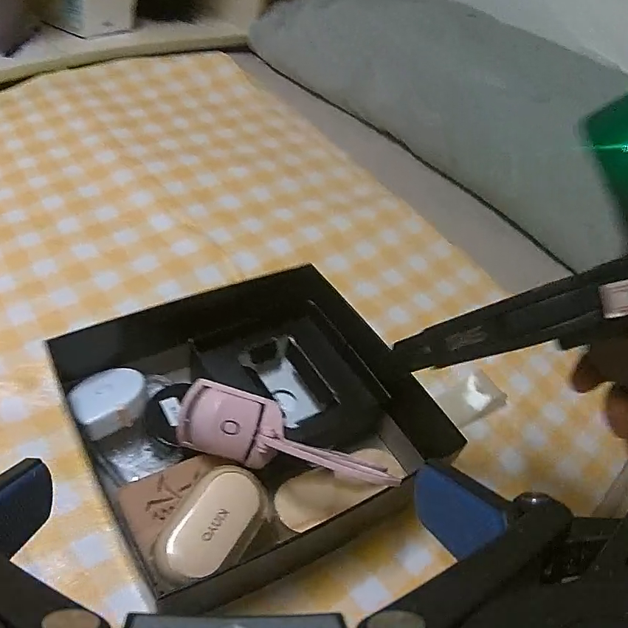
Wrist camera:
Q: At which pixel can you see the small white packet, and how far away, in inches?
A: x=479, y=392, 15.6 inches
Q: Locate a black box and estimate the distance from the camera (inches).
A: x=184, y=308, 14.3 inches
Q: Does the white round case measure less than 0.9 inches from side to side?
A: nope
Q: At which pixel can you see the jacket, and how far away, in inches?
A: I don't see any jacket in this image.
